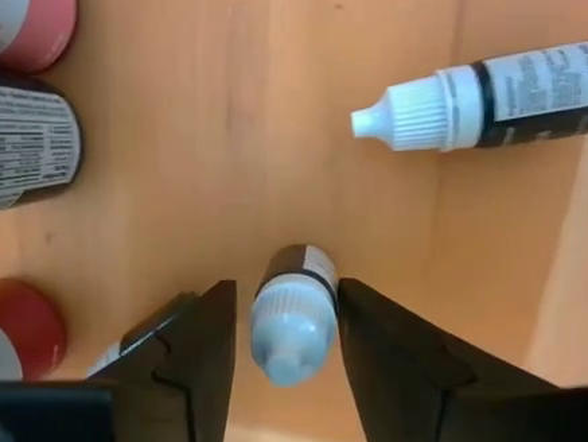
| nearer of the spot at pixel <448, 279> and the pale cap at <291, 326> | The pale cap at <291, 326> |
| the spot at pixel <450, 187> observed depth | 113 mm |
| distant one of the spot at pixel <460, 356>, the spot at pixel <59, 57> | The spot at pixel <59, 57> |
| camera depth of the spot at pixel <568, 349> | 118 mm |
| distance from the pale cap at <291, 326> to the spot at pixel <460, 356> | 29 mm |
